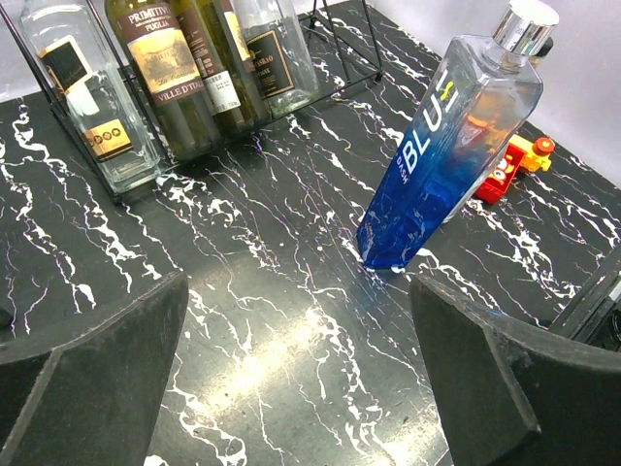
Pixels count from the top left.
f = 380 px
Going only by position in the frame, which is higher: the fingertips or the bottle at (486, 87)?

The bottle at (486, 87)

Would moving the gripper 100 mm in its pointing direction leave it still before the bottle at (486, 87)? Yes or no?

Yes

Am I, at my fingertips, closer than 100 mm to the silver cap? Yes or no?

No

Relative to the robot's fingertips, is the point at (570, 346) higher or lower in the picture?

Lower

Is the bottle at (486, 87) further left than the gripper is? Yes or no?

No

